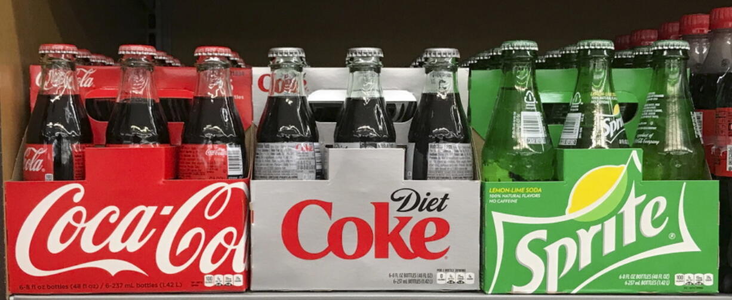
The green six-pack carton near (595, 215) has a width of 172 mm.
The red six-pack carton near (130, 210) measures 179 mm across.
The straight-line distance between the green six-pack carton near (595, 215) and the coca-cola glass bottle near (57, 120) is 411 mm.
The camera is separated from the red six-pack carton near (130, 210) by 511 mm.
